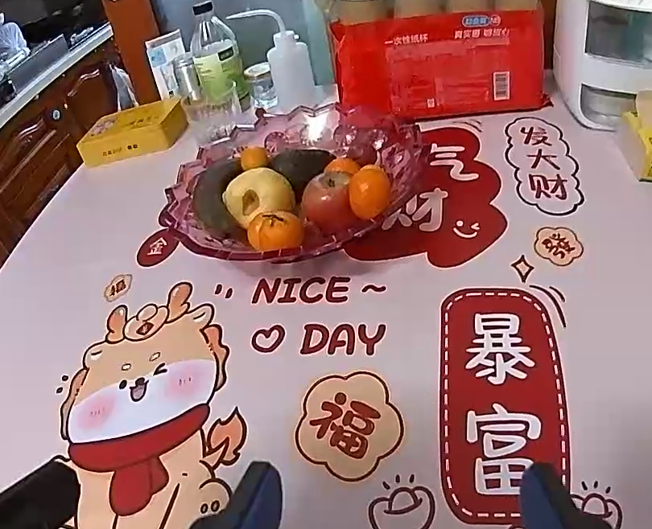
[INFO] foreground pick, point (360, 293) vs point (592, 403): Point (592, 403)
[INFO] point (355, 397) distance from lens: 36.3 centimeters
[INFO] measured depth of point (21, 488): 10.5 centimeters
